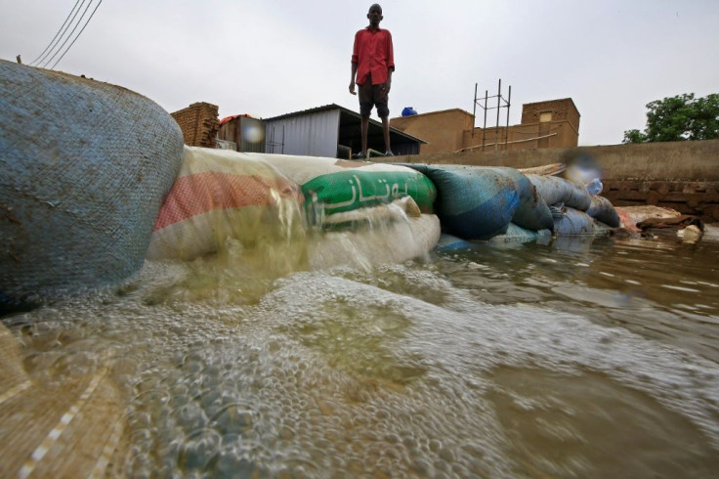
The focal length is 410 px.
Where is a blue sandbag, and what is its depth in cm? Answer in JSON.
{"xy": [472, 199], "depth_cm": 221.5}
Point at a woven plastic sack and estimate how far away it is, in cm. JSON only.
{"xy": [352, 183], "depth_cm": 180.3}
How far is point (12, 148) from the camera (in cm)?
111.3
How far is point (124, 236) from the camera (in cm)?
127.2
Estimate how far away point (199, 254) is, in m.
1.475
